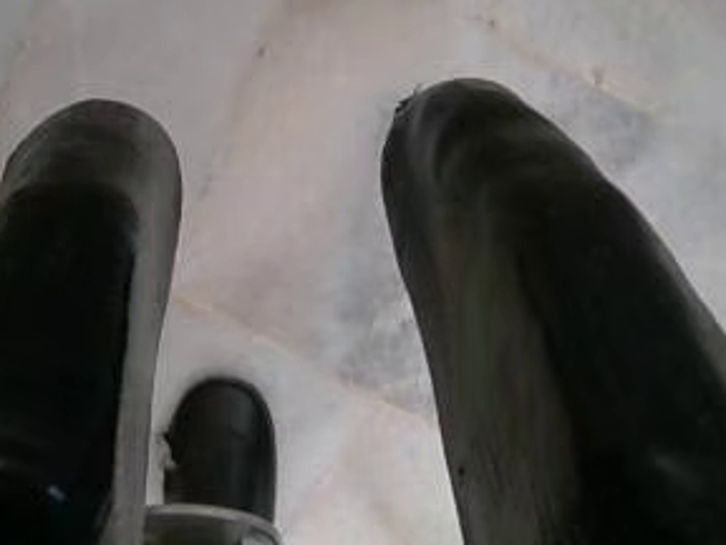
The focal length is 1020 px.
The estimated depth of point [611, 124] from the camera is 0.67 meters.
Point [409, 485] lies at roughly 0.66 meters from the camera.
The distance of point [611, 124] from point [306, 203] is about 0.20 meters.
Seen from the camera, point [709, 119] lies at a depth of 0.68 meters.
From point [296, 283] to point [409, 485] it is 0.15 meters.
The camera sees point [296, 283] at a depth of 0.65 meters.
Seen from the camera, point [223, 478] lies at a depth of 0.61 meters.
